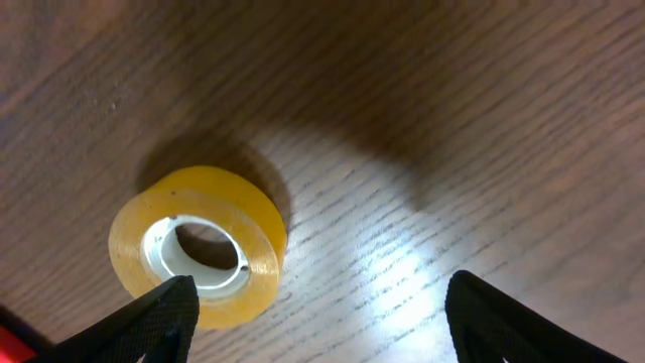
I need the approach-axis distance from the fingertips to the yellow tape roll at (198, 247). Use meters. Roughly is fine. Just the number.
0.03

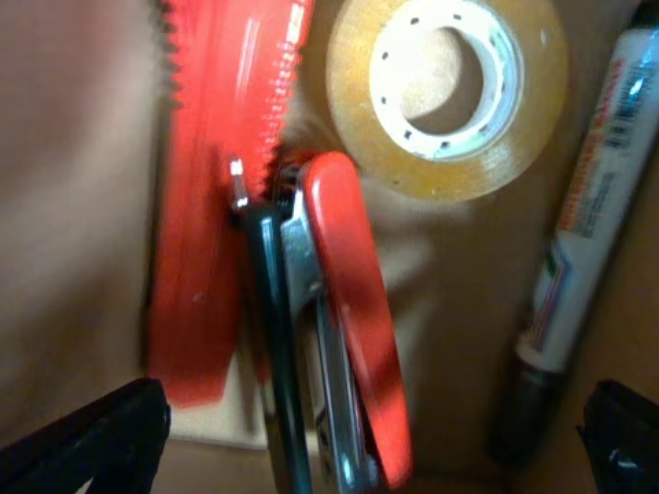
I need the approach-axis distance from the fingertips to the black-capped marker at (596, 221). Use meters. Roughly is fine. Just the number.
0.04

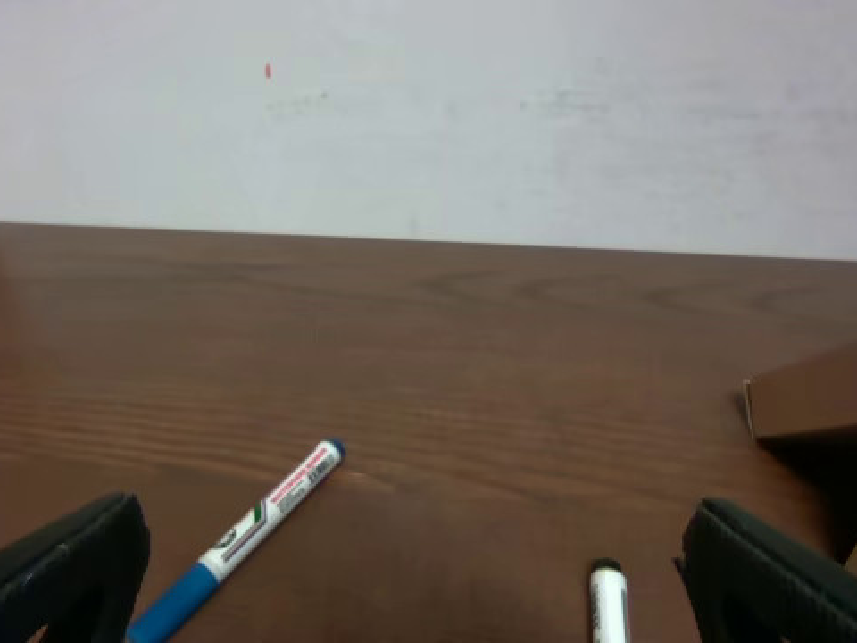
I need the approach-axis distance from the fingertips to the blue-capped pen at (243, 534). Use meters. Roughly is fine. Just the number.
0.14

